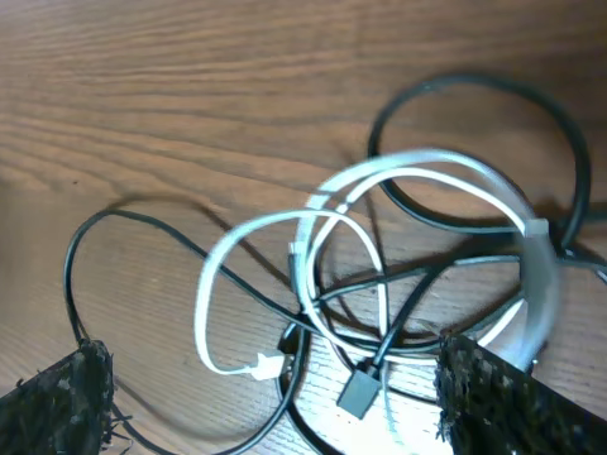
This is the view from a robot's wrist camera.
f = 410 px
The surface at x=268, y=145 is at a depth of 0.230 m.
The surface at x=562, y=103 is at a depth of 0.171 m.
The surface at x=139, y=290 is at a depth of 0.278 m.
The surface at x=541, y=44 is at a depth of 0.174 m.
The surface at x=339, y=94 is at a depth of 0.212 m.
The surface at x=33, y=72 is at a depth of 0.330 m.
